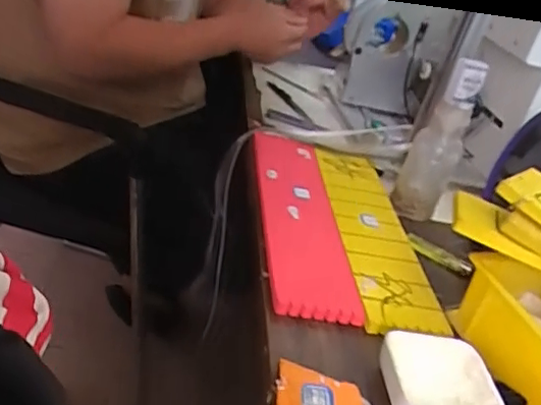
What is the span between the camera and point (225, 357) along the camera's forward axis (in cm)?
115.1

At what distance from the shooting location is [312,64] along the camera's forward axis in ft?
3.562

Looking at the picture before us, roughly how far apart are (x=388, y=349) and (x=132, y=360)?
2.837ft

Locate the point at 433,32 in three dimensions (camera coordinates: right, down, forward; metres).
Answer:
(0.252, -0.264, 0.923)

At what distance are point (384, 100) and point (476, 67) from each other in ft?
1.157

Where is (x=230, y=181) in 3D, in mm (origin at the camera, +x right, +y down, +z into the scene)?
(-55, -29, 820)

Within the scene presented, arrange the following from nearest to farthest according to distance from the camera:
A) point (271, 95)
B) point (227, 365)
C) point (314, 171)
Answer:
point (314, 171) < point (271, 95) < point (227, 365)

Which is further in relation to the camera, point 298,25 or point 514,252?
point 298,25

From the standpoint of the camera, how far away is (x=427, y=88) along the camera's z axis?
31.51 inches

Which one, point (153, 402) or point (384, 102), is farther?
point (153, 402)

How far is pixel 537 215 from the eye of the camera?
52.6 centimetres

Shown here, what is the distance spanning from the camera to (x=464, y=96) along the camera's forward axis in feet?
2.225

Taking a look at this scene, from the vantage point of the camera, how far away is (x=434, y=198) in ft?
2.461

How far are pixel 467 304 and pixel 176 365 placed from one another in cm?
79.8

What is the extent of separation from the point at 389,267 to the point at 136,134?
1.361 feet

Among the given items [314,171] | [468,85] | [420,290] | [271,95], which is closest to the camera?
[420,290]

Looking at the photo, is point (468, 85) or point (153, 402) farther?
point (153, 402)

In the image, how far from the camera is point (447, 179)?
2.405 ft

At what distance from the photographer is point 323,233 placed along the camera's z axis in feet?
2.214

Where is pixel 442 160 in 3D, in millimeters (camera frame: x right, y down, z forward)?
(205, -50, 710)

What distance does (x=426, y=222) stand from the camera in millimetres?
727

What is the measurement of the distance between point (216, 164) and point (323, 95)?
330mm

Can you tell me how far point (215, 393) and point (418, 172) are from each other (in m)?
0.692
